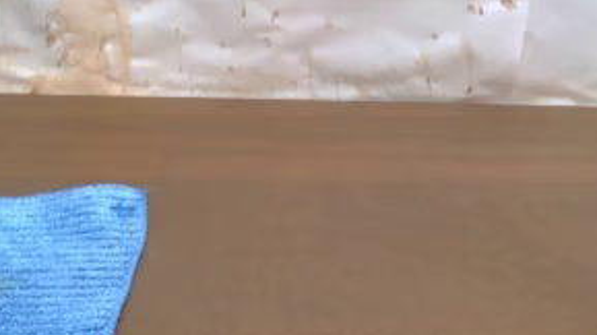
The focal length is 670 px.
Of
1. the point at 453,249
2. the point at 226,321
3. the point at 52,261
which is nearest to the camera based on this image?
the point at 226,321

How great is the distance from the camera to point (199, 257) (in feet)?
1.351

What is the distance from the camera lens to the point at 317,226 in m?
0.449

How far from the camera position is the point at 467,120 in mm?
610

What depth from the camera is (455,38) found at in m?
0.626

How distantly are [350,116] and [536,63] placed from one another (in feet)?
0.635

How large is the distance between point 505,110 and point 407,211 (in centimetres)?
22.3

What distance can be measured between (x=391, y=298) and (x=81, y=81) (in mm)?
372

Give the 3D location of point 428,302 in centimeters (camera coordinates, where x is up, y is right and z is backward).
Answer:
(-7.9, 7.5, -38.8)

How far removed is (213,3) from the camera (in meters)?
0.593

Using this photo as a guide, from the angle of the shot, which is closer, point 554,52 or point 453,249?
point 453,249

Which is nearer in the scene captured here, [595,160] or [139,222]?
[139,222]

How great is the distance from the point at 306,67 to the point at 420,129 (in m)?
0.122

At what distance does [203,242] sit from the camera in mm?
425

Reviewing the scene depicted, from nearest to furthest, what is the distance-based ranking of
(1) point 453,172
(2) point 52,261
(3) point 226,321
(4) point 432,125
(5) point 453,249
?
1. (3) point 226,321
2. (2) point 52,261
3. (5) point 453,249
4. (1) point 453,172
5. (4) point 432,125

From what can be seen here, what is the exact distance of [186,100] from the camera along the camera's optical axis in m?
0.618

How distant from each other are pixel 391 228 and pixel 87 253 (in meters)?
0.196

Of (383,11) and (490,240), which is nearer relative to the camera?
(490,240)

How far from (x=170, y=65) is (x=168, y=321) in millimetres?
313

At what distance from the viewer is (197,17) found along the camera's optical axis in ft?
1.960

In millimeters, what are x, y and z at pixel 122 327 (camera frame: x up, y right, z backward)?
(-85, -93, -355)

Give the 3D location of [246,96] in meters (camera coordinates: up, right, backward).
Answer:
(0.067, -0.049, -0.635)

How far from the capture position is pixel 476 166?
21.16 inches
